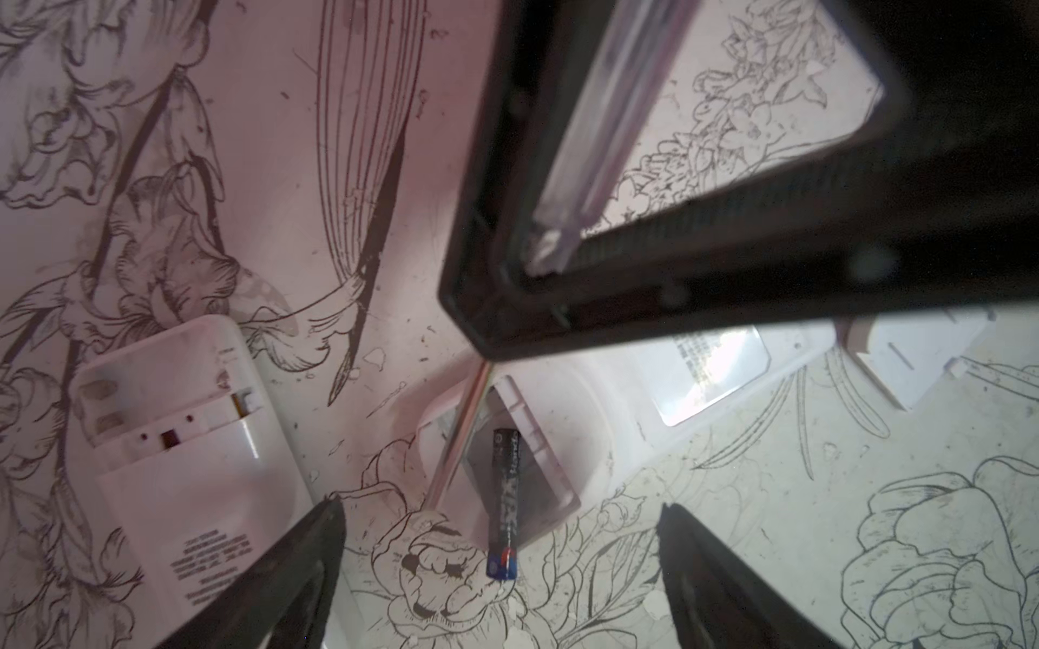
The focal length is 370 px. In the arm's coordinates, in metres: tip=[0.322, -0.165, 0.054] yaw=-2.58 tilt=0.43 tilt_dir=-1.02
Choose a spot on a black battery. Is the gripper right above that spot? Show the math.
Black battery: pixel (504, 503)
Spot straight below the gripper: (495, 475)
Error right in the image ~ 0.002 m
Error up in the image ~ -0.007 m
Image right, in the arm's axes = (cos(yaw), sin(yaw)) = (cos(-2.58), sin(-2.58)) = (-0.846, -0.533)
Image up, in the arm's axes = (-sin(yaw), cos(yaw)) = (0.533, -0.846)
Move = error right * image right + error up * image up = 0.002 * (-0.846, -0.533) + (-0.007) * (0.533, -0.846) = (-0.005, 0.005) m
Target = tip + move = (0.322, -0.165) + (-0.005, 0.005) = (0.317, -0.160) m
Distance to move = sqrt((-0.005)**2 + 0.005**2) = 0.007 m
Lined up (within 0.02 m)? 0.007 < 0.02, so yes
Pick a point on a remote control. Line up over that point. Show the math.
Remote control: pixel (598, 433)
Spot straight below the gripper: (495, 475)
Error right in the image ~ 0.035 m
Error up in the image ~ 0.014 m
Image right, in the arm's axes = (cos(yaw), sin(yaw)) = (cos(-2.58), sin(-2.58)) = (-0.846, -0.533)
Image up, in the arm's axes = (-sin(yaw), cos(yaw)) = (0.533, -0.846)
Move = error right * image right + error up * image up = 0.035 * (-0.846, -0.533) + 0.014 * (0.533, -0.846) = (-0.022, -0.030) m
Target = tip + move = (0.322, -0.165) + (-0.022, -0.030) = (0.300, -0.195) m
Distance to move = sqrt((-0.022)**2 + (-0.030)**2) = 0.037 m
Lined up to begin with (within 0.02 m)? 0.037 >= 0.02, so no
